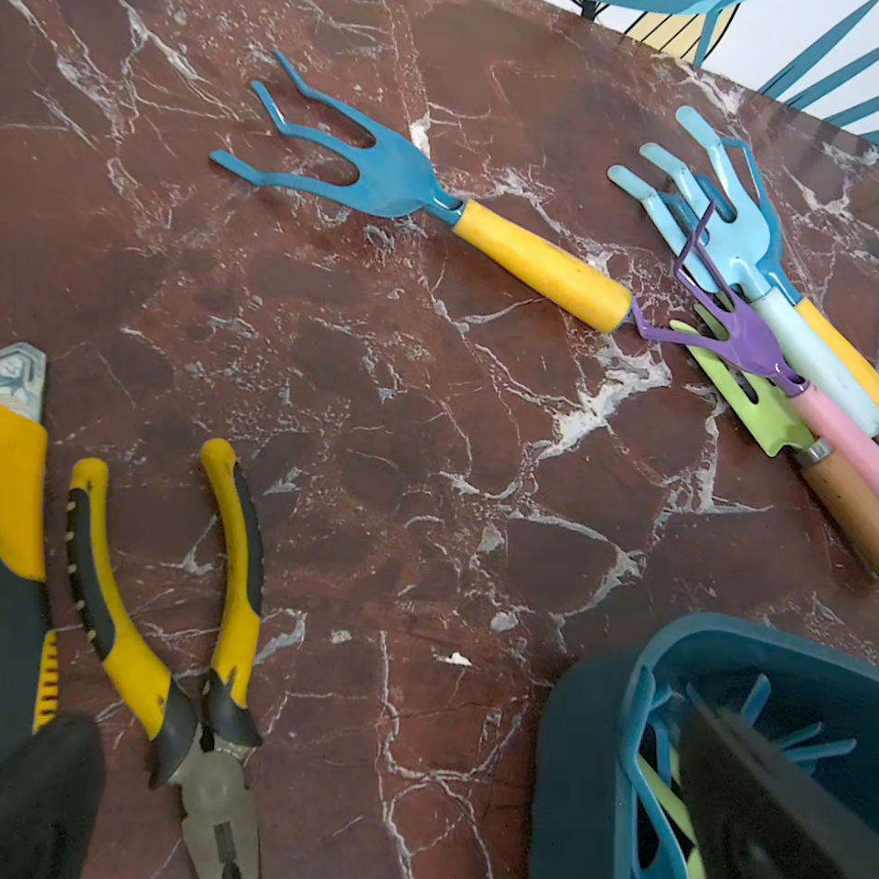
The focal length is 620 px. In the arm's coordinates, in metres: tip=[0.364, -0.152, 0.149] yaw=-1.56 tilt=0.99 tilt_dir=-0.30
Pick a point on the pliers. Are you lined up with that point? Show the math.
Pliers: pixel (205, 736)
Where the gripper would land, going straight down: (234, 723)
Gap right in the picture ≈ -0.007 m
Gap up in the picture ≈ -0.004 m
Picture right, in the arm's axes = (cos(yaw), sin(yaw)) = (cos(-1.56), sin(-1.56)) = (0.011, -1.000)
Picture up, in the arm's axes = (-sin(yaw), cos(yaw)) = (1.000, 0.011)
Move = gap right · picture right + gap up · picture up = -0.007 · (0.011, -1.000) + (-0.004) · (1.000, 0.011) = (-0.004, 0.007) m
New position = tip + move = (0.364, -0.152) + (-0.004, 0.007) = (0.360, -0.145) m
Distance to move = √((-0.004)² + 0.007²) = 0.008 m
Lined up (within 0.02 m)? 0.008 < 0.02, so yes
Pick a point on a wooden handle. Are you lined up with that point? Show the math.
Wooden handle: pixel (876, 538)
Where the gripper would land, going straight down: (234, 723)
Gap right in the picture ≈ 0.338 m
Gap up in the picture ≈ 0.079 m
Picture right, in the arm's axes = (cos(yaw), sin(yaw)) = (cos(-1.56), sin(-1.56)) = (0.011, -1.000)
Picture up, in the arm's axes = (-sin(yaw), cos(yaw)) = (1.000, 0.011)
Move = gap right · picture right + gap up · picture up = 0.338 · (0.011, -1.000) + 0.079 · (1.000, 0.011) = (0.083, -0.337) m
New position = tip + move = (0.364, -0.152) + (0.083, -0.337) = (0.447, -0.489) m
Distance to move = √(0.083² + (-0.337)²) = 0.347 m
Lined up (within 0.02 m)? 0.347 ≥ 0.02, so no
